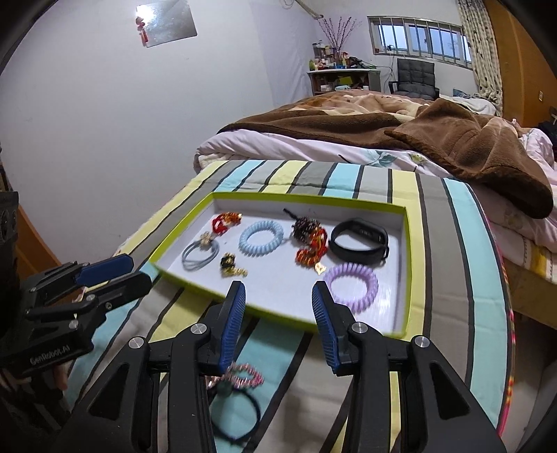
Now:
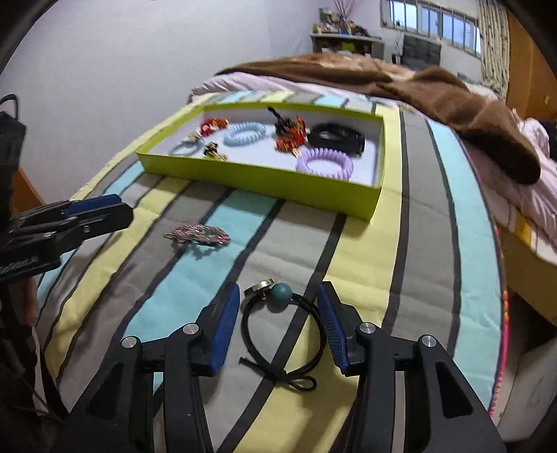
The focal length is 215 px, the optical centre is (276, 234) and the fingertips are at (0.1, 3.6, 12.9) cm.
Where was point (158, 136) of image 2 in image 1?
[169, 236]
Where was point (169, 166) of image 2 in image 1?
[187, 283]
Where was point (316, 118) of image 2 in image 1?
[335, 215]
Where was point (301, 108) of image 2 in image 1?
[318, 201]
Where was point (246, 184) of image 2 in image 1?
[271, 317]
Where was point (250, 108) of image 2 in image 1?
[264, 199]
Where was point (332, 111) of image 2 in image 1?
[350, 204]
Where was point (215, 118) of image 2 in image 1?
[228, 213]
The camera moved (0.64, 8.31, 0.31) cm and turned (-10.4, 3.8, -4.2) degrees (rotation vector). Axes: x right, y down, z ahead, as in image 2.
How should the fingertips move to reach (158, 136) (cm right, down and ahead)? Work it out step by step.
Match in image 1: (169, 236)
Lens distortion: too large to triangulate
Estimated depth ≈ 24.3 cm
Right of the camera ≈ -16.5 cm
Down from the camera ≈ -13.6 cm
From the fingertips = (right, down, depth) − fingertips = (-16.5, -13.6, 24.3) − (0.1, 3.6, 12.9) = (-16.6, -17.2, 11.4) cm
Between the fingers? no
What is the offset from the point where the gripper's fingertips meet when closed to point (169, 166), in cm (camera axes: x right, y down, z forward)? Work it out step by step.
Match in image 1: (187, 283)
Lens distortion: too large to triangulate
Estimated depth ≈ 20.6 cm
Right of the camera ≈ -11.8 cm
Down from the camera ≈ -7.5 cm
From the fingertips = (right, down, depth) − fingertips = (-11.8, -7.5, 20.6) − (0.1, 3.6, 12.9) = (-11.9, -11.1, 7.7) cm
Between the fingers? no
